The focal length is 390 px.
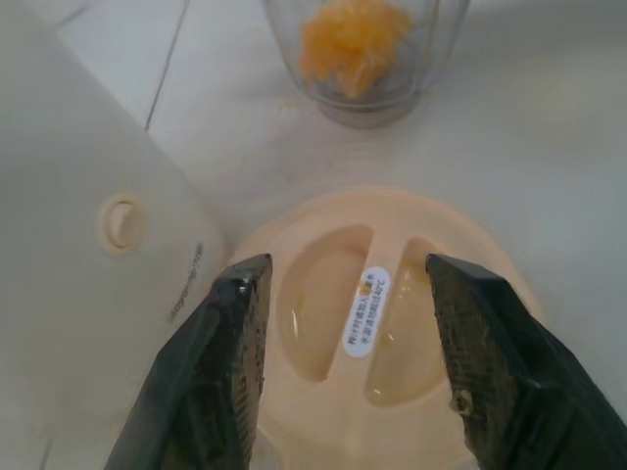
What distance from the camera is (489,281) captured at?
75mm

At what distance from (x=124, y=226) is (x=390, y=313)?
0.102 meters

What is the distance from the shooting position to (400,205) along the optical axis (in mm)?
174

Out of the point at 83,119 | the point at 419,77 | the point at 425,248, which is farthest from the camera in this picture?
the point at 419,77

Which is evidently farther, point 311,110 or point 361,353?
point 311,110

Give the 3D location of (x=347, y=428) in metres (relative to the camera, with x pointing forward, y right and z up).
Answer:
(0.126, 0.012, -0.063)

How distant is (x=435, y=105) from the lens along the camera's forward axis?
0.758ft

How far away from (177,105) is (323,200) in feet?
0.487

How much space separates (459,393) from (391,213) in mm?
101

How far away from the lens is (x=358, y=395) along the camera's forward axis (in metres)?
0.130

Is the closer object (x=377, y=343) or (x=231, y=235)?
(x=377, y=343)

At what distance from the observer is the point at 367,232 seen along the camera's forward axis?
0.169 metres

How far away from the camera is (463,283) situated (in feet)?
0.256

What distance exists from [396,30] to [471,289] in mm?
145

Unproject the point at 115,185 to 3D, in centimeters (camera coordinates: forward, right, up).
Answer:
(12.0, -6.1, 1.6)

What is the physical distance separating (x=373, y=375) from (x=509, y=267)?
0.070m

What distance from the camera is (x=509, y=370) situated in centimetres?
6.1

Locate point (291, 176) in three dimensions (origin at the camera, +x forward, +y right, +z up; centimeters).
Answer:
(21.9, -1.1, 3.4)

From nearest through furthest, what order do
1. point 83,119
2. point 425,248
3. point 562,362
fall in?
1. point 562,362
2. point 83,119
3. point 425,248

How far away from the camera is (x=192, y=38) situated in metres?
0.302

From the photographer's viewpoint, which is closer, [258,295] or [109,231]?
[258,295]

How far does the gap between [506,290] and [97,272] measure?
0.363 ft

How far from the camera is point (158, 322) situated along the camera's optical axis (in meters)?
0.144
